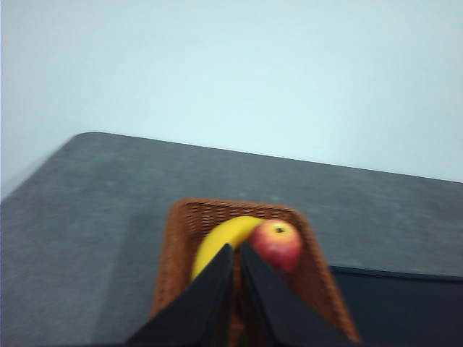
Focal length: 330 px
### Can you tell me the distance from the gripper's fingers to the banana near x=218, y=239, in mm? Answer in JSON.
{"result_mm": 300}

